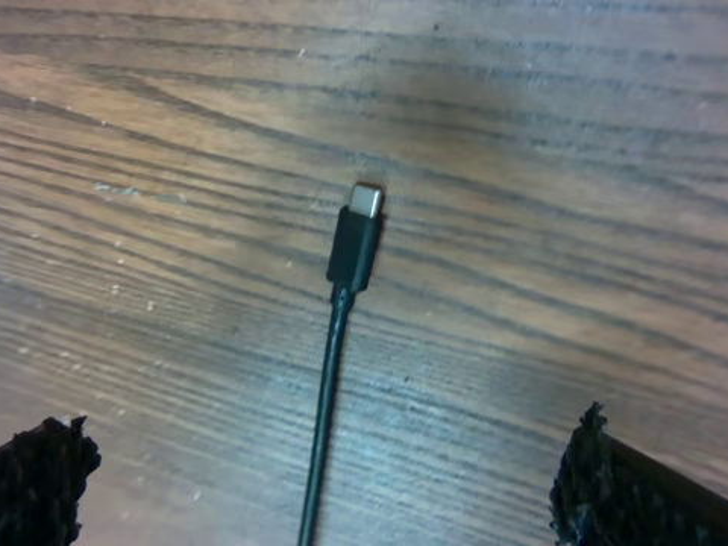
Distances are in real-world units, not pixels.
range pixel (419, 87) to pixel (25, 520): 0.119 m
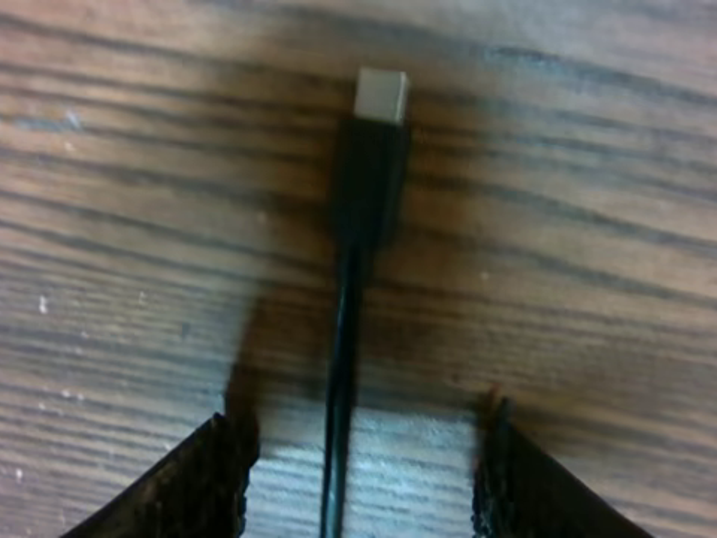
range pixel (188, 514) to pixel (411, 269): 0.052 m
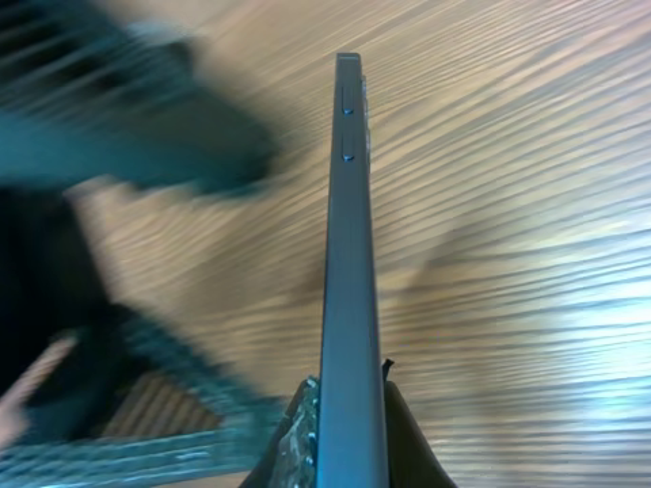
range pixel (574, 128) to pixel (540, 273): 0.084 m
